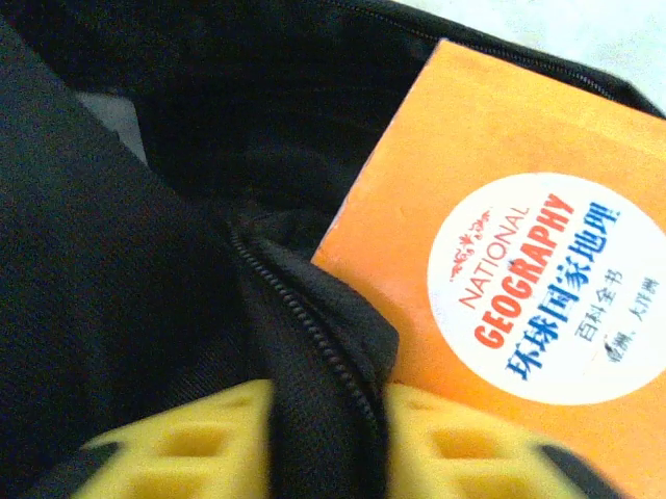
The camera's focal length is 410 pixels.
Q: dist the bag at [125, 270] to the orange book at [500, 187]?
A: ~88 millimetres
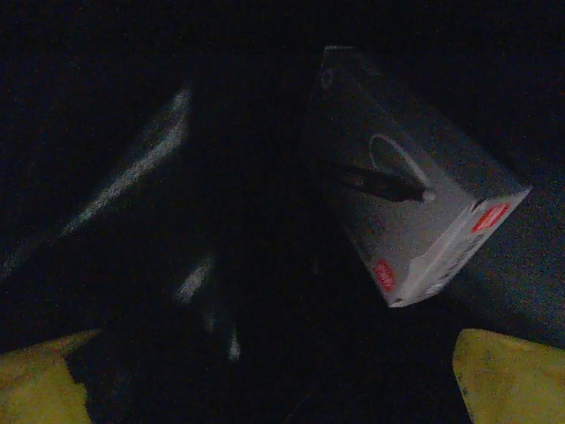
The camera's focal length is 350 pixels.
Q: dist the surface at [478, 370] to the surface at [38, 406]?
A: ~96 millimetres
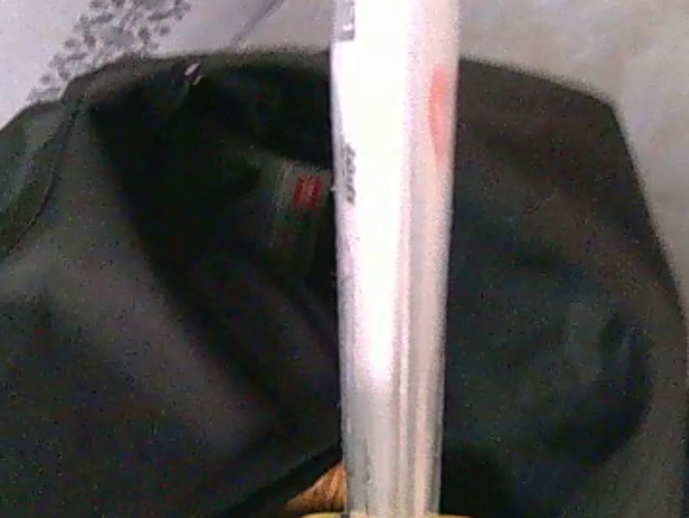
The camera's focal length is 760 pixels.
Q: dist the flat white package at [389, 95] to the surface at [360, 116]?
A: ~3 millimetres
